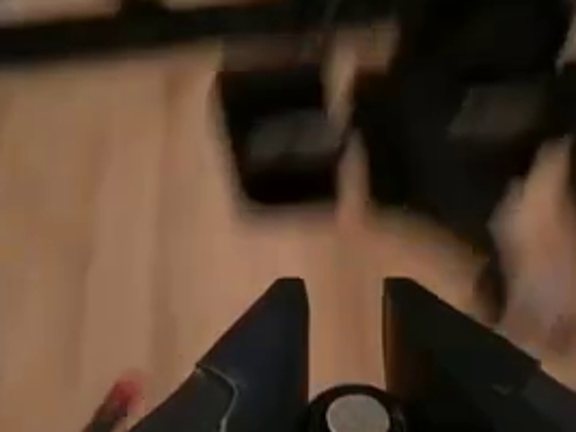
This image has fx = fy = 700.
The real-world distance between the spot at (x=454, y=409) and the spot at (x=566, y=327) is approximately 0.400 m.
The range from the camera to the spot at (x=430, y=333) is 0.085 m.
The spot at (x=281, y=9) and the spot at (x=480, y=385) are 0.664 m apart.
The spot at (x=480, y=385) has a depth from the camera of 0.072 m.
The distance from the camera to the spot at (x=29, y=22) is 0.716 m.
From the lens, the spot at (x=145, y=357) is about 0.441 m away.
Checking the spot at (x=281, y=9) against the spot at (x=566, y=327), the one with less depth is the spot at (x=566, y=327).
